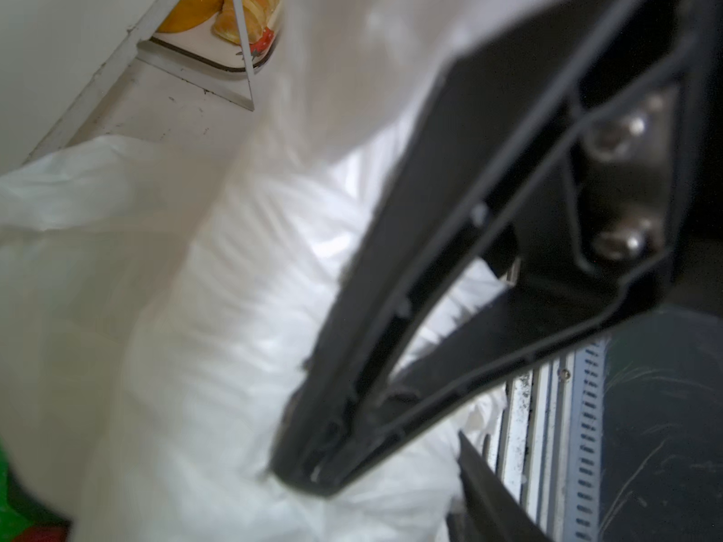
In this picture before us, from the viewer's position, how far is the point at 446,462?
0.218 feet

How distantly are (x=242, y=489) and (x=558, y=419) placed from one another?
0.387 m

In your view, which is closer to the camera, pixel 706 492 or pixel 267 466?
pixel 267 466

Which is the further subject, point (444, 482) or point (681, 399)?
point (681, 399)

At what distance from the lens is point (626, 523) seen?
12.54 inches

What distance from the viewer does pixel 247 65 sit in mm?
307

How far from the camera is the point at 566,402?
34.0 centimetres

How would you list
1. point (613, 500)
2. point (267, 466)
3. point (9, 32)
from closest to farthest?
1. point (267, 466)
2. point (9, 32)
3. point (613, 500)

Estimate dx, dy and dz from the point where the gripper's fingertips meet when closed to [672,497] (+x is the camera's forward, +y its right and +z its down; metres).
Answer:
(0.241, 0.340, 0.178)

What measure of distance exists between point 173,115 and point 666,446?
0.662 meters

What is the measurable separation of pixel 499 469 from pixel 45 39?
463 mm

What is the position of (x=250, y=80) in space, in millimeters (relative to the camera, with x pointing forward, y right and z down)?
(323, -120, -193)

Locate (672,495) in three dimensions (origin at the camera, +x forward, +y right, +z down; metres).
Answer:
(0.336, 0.337, 0.228)

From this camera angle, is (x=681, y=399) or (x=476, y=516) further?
(x=681, y=399)

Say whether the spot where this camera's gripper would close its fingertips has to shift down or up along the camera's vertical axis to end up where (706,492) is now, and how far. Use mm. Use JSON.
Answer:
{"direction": "down", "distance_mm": 180}

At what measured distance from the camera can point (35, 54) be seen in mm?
159

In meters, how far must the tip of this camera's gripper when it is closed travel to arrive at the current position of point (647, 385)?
0.442

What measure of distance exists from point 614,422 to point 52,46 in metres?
0.560

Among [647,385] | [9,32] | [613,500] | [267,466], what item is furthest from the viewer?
[647,385]

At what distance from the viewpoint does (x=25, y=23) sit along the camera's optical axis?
16.2 cm

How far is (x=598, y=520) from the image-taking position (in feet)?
1.030

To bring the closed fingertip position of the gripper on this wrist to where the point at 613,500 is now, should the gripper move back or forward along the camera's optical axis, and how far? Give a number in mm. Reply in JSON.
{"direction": "forward", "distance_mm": 228}

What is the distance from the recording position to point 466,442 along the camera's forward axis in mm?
75

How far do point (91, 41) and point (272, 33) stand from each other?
274 millimetres

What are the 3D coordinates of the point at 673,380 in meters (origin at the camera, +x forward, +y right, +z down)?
(0.374, 0.376, 0.123)

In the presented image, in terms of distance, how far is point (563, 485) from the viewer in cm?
31.7
